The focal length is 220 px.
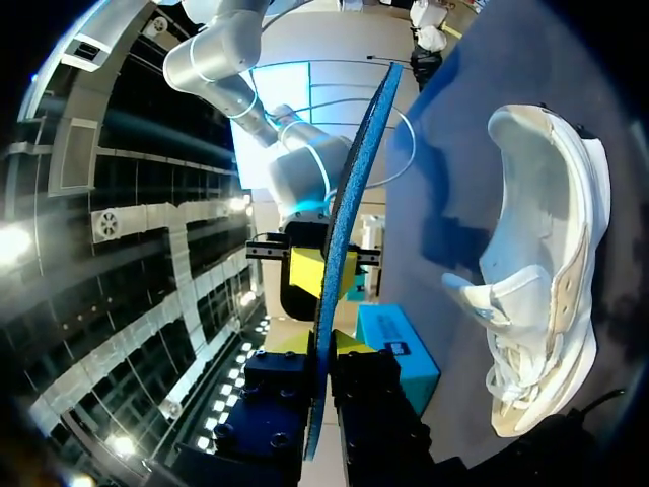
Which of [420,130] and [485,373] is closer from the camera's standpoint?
[485,373]

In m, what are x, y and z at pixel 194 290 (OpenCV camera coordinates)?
(-3.028, 0.991, 4.341)

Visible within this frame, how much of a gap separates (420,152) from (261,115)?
45.0 cm

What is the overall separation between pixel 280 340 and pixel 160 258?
116.88 inches

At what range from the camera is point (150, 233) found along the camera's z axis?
10.277 ft

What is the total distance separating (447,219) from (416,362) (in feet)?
0.992

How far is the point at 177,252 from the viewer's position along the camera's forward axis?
3.869 metres

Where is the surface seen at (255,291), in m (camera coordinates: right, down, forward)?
(-2.211, 1.407, 6.677)

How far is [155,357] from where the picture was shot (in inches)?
113.47

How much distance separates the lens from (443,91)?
1.008 feet

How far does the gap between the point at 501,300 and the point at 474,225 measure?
0.279 metres

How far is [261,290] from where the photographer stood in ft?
22.089

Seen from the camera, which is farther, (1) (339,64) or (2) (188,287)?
(2) (188,287)

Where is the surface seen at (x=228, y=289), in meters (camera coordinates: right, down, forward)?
(-2.703, 1.180, 5.680)

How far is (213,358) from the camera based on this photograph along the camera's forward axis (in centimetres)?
481.8

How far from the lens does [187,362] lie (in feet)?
12.432

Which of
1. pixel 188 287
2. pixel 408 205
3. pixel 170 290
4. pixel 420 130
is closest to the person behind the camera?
pixel 420 130

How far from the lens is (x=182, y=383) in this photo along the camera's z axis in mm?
3414

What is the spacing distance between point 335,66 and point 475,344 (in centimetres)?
244.8

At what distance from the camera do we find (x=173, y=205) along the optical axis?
368.1 centimetres

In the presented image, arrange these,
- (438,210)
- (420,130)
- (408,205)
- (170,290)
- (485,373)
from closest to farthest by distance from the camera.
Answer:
(485,373), (438,210), (420,130), (408,205), (170,290)

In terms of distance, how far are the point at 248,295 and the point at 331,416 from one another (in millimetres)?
5479

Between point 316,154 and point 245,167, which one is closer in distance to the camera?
point 316,154
